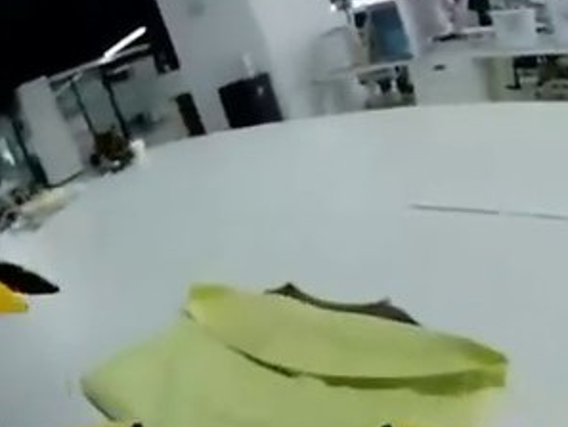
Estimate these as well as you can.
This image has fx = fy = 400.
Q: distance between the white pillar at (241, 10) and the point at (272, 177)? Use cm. about 242.7 cm
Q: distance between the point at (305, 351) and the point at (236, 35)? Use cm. about 301.6 cm
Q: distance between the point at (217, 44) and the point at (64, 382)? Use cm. about 311.6 cm
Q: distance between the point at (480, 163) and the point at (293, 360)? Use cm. about 47.6 cm
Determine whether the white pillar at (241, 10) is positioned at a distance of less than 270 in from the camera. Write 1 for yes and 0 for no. 1
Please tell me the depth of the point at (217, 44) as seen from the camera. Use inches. about 121.0 in
